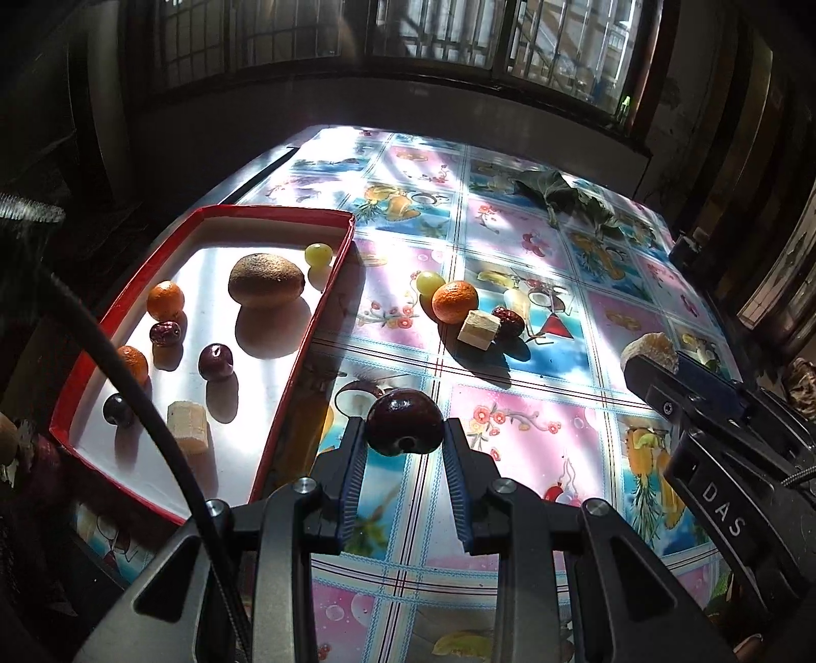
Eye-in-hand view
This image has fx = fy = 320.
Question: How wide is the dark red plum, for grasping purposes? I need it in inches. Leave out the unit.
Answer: 1.2

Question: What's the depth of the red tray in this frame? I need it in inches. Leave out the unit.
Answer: 7.4

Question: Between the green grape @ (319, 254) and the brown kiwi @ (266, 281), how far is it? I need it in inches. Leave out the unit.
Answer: 2.5

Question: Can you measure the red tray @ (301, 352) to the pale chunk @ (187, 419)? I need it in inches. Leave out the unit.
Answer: 3.4

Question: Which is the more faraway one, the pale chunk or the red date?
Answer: red date

